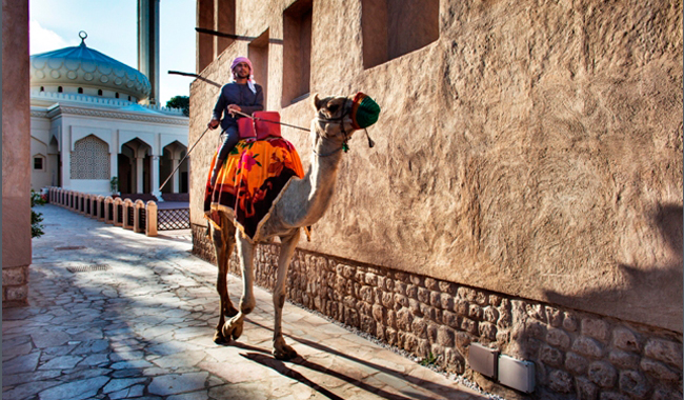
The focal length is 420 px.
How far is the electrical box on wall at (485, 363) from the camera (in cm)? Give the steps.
Endpoints: (471, 343), (495, 379)
True span ~ 36.4 cm
Span in pixels = sqrt((495 - 471)**2 + (379 - 343)**2) = 43 px
Depth = focal length * true span / span in pixels = 420 * 36.4 / 43 = 355.5 cm
